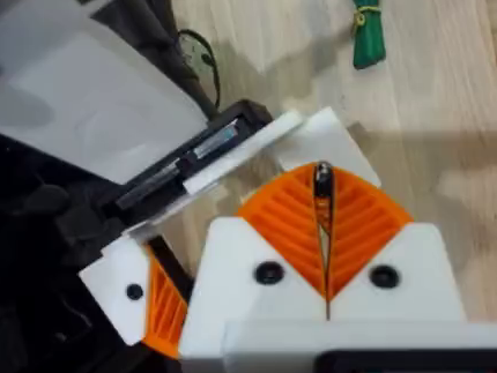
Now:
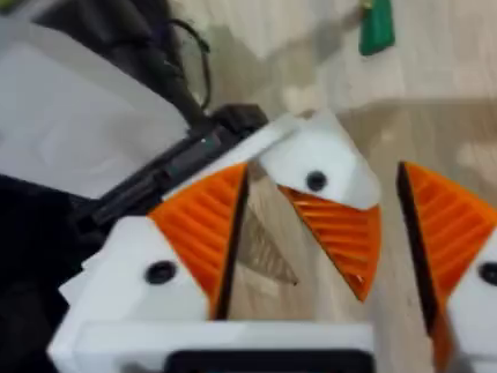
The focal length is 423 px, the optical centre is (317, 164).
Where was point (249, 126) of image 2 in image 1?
[261, 120]
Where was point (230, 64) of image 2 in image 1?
[231, 76]
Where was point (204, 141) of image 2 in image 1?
[222, 131]
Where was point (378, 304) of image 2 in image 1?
hidden
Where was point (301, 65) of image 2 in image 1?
[298, 77]
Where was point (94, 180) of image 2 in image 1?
[122, 165]
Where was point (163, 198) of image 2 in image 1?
[179, 183]
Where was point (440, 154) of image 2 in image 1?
[428, 160]
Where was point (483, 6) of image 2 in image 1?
[465, 24]
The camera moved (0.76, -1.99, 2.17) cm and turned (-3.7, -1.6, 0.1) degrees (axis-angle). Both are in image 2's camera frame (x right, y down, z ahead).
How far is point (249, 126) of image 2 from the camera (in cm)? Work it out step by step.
Same point in image 1: (261, 120)
Lens distortion: small
With the camera's turn undone = (261, 120) rotated by (3.7, 1.6, -0.1) degrees = (272, 92)
Parallax in y = 92 - 126 = -34 px
Pixels from centre = 92 - 164 = -72 px
Depth = (focal length · move down - pixels from centre · move ahead) / parallax = (423 · (-1.99) - (-72) · 2.17) / (-34) = (-841.77 - (-156.24)) / (-34) = -685.53 / (-34) = 20.2 cm
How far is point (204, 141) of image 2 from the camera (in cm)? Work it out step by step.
Same point in image 1: (222, 131)
Lens distortion: small
With the camera's turn undone = (222, 131) rotated by (3.7, 1.6, -0.1) degrees = (234, 104)
Parallax in y = 104 - 141 = -37 px
Pixels from centre = 104 - 164 = -60 px
Depth = (focal length · move down - pixels from centre · move ahead) / parallax = (423 · (-1.99) - (-60) · 2.17) / (-37) = (-841.77 - (-130.2)) / (-37) = -711.57 / (-37) = 19.2 cm
